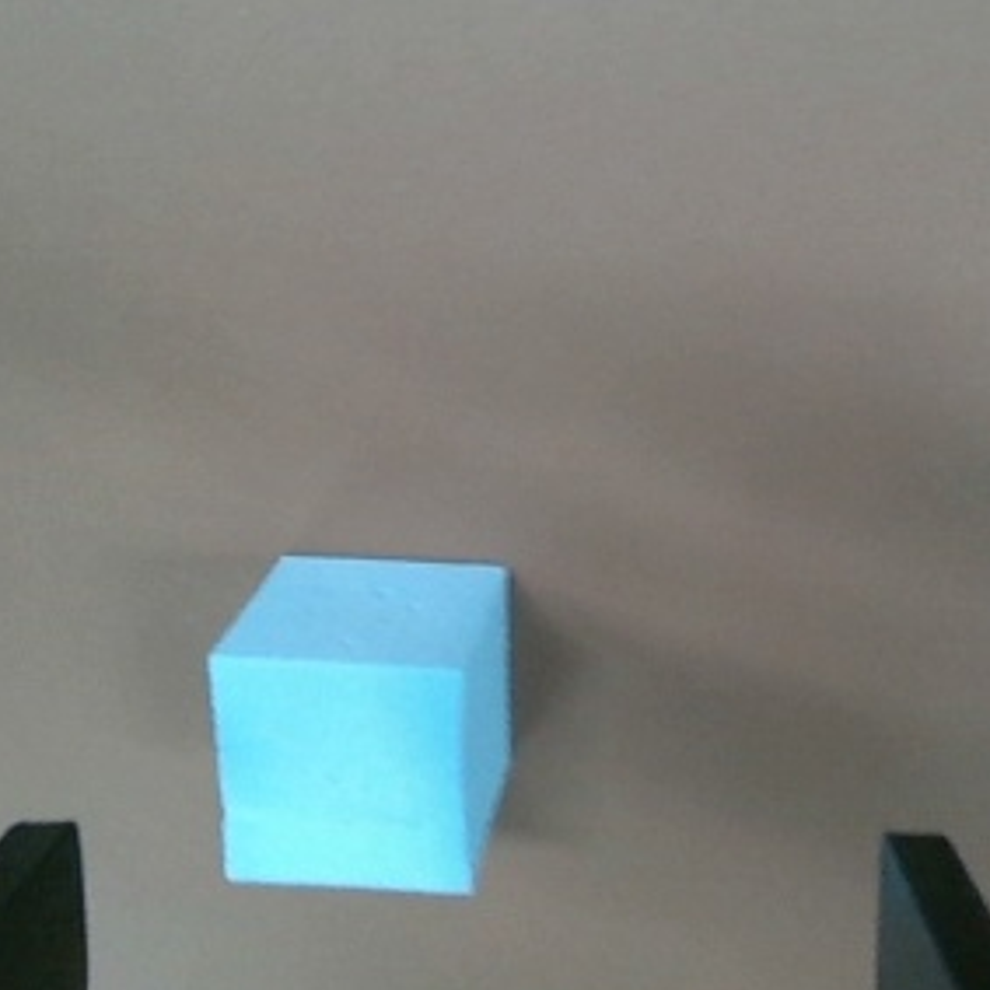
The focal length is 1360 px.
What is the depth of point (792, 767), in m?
0.366
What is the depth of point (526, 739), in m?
0.370
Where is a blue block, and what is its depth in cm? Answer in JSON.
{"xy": [358, 676], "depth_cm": 29.7}
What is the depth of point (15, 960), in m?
0.132
